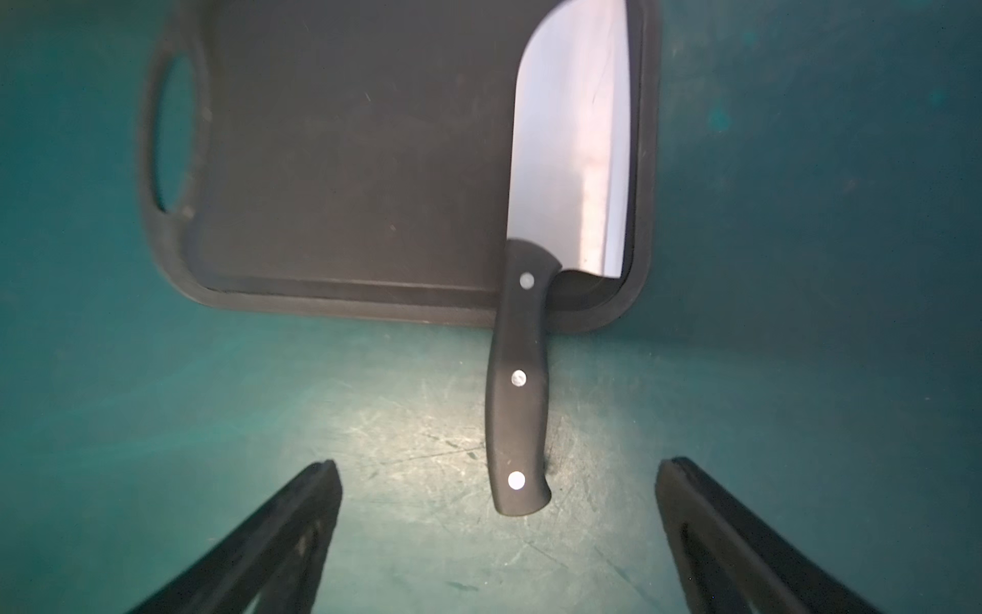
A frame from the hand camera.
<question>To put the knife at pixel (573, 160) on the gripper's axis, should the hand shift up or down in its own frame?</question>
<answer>Move up.</answer>
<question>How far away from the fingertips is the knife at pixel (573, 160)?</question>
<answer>It's 165 mm.</answer>
